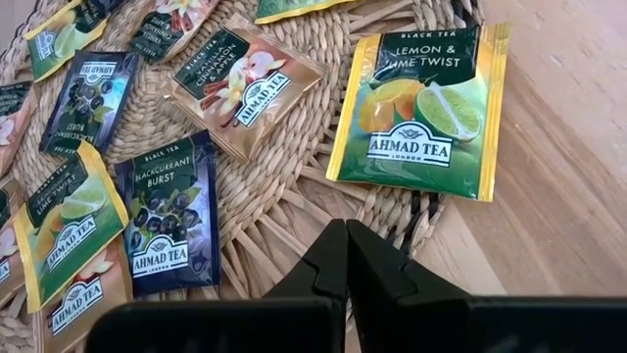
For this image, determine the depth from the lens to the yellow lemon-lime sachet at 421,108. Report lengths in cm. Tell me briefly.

About 13.1 centimetres.

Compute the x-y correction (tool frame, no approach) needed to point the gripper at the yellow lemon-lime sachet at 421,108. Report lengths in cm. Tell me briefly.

I'd say 3.2 centimetres to the right and 3.6 centimetres up.

